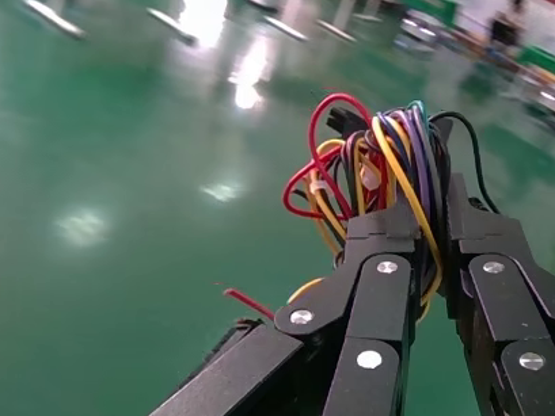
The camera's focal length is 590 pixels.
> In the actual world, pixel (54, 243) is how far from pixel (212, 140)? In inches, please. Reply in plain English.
Pixel (212, 140) lies at a distance from pixel (54, 243) of about 43 inches.
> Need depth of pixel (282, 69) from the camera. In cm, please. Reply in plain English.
Pixel (282, 69) is at a depth of 422 centimetres.
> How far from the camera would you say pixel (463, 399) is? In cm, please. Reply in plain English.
From where the picture was taken, pixel (463, 399) is about 199 centimetres away.
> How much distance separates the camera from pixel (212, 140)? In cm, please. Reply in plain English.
Pixel (212, 140) lies at roughly 307 centimetres from the camera.
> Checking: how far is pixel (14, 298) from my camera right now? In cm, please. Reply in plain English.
The camera sees pixel (14, 298) at a depth of 193 centimetres.
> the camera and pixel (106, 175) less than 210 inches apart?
Yes
